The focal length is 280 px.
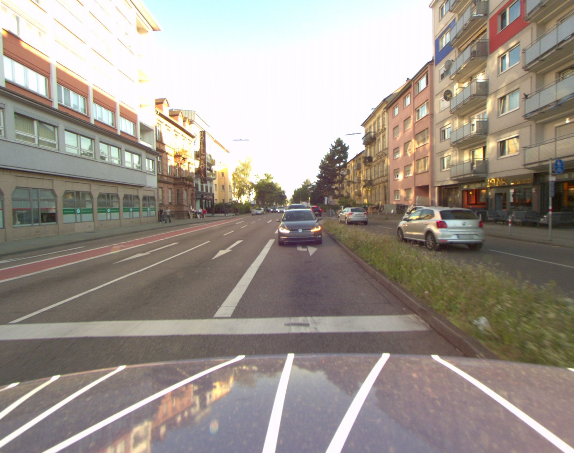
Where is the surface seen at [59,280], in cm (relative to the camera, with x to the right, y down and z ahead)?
(-609, 143, 771)

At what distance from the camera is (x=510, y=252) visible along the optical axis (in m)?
9.49

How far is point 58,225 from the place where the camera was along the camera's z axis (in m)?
18.8

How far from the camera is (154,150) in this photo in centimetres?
3085

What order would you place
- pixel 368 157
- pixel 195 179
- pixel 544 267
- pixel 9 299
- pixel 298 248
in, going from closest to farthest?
pixel 9 299, pixel 544 267, pixel 298 248, pixel 195 179, pixel 368 157

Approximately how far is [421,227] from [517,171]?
1266 cm

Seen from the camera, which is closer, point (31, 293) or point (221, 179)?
point (31, 293)

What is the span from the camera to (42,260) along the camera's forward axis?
1131 cm

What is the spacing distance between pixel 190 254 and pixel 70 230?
14.3 meters

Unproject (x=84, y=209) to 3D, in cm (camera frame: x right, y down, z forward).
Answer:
(-1512, -130, 2123)

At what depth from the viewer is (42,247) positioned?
47.7 ft

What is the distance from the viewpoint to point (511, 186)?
714 inches

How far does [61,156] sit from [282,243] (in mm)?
17336

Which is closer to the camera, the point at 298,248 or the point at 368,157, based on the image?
the point at 298,248

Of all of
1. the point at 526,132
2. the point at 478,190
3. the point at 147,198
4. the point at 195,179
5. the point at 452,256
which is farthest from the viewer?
the point at 195,179

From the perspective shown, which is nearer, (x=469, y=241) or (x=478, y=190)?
(x=469, y=241)

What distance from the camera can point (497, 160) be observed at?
18856 mm

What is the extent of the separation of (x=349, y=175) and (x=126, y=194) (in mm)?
52393

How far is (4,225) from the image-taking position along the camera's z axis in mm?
15336

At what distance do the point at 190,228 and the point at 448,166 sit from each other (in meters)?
24.4

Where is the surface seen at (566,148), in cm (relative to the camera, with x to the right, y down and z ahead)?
(1336, -374, 1304)

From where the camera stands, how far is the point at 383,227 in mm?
20783

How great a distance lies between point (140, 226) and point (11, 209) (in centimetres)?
1192
